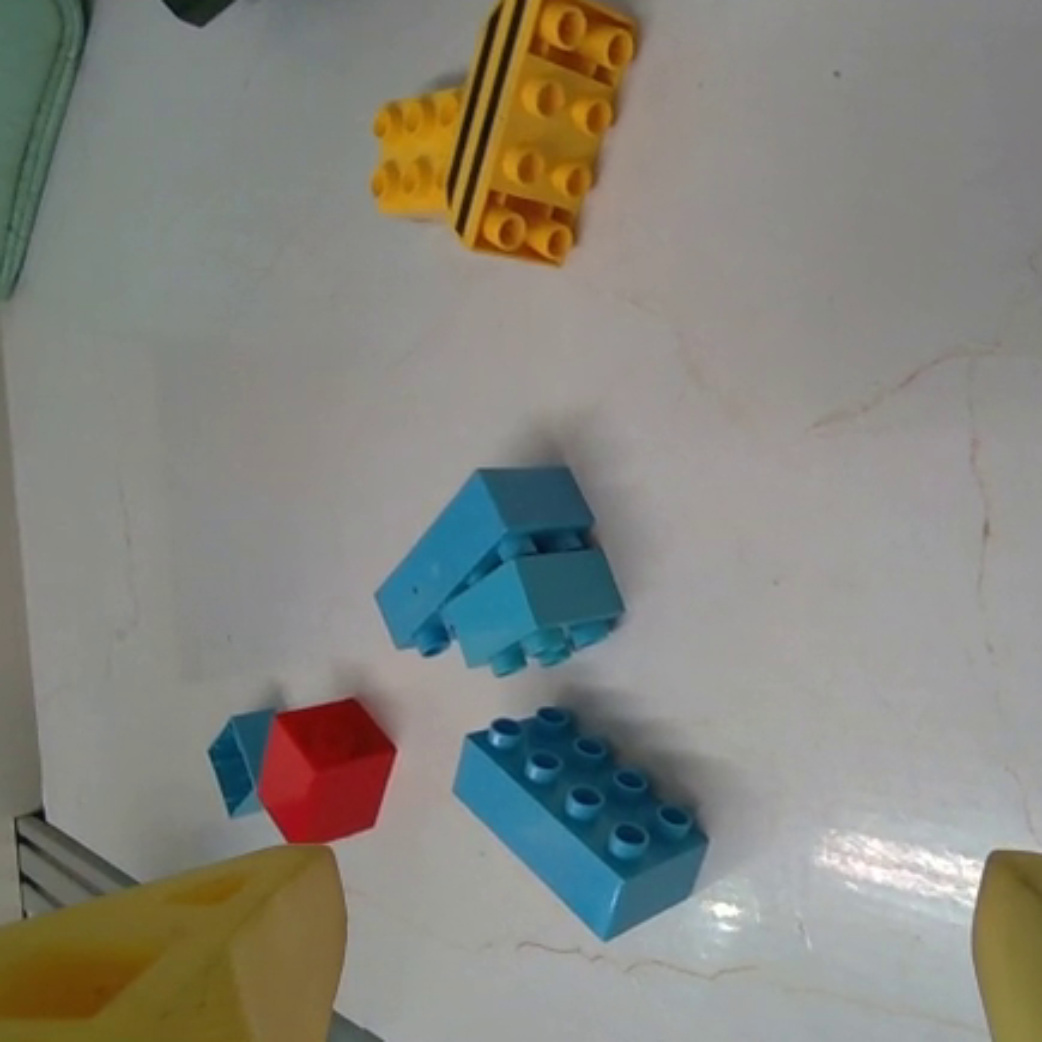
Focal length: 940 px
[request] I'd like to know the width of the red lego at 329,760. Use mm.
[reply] 50 mm
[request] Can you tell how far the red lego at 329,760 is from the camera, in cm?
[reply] 31.7 cm
